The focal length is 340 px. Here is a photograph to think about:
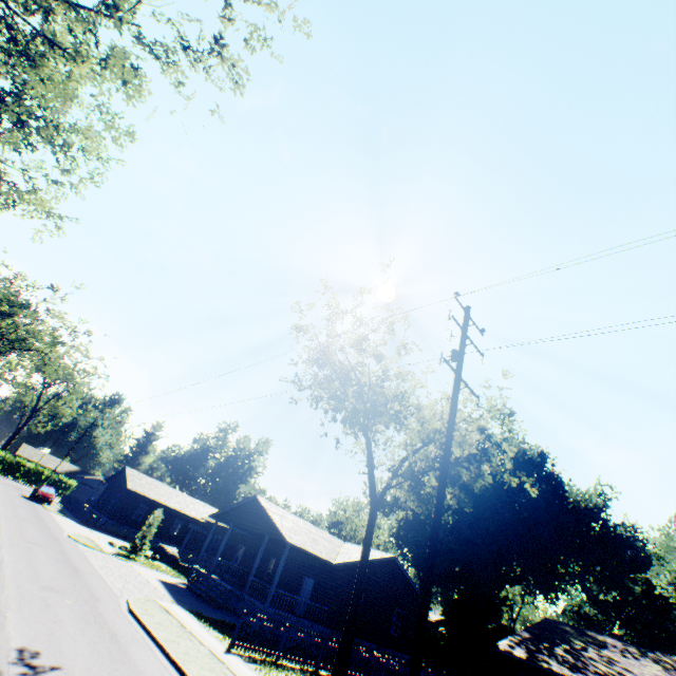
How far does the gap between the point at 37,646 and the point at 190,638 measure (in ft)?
20.6

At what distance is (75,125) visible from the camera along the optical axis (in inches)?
676

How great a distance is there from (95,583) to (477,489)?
751 inches

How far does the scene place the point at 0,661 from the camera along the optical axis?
648 cm

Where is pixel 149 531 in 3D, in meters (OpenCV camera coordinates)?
(-15.15, 15.57, 27.16)

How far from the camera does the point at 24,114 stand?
13.0 metres

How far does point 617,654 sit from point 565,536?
28.6m

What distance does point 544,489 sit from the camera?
3922cm

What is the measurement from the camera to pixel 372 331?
66.2 ft

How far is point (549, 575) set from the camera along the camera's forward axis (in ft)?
137

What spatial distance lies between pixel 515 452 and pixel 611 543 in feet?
40.9

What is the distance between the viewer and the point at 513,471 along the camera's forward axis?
39938 millimetres

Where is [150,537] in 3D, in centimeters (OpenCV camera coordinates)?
(-1509, 1602, 2720)

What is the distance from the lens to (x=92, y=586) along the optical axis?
13883 millimetres

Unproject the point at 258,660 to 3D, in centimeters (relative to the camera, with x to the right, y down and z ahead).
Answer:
(-317, 1284, 1345)

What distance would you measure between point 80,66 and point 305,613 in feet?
101

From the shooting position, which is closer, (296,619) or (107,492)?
(296,619)

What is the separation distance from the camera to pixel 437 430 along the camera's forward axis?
2095cm

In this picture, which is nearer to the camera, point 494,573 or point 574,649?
point 574,649

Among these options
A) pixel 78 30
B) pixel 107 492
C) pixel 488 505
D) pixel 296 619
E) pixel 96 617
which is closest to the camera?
pixel 78 30

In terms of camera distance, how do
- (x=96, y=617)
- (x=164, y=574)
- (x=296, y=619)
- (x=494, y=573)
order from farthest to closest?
(x=494, y=573)
(x=164, y=574)
(x=296, y=619)
(x=96, y=617)

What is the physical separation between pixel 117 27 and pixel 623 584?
56416mm

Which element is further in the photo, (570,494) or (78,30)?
(570,494)
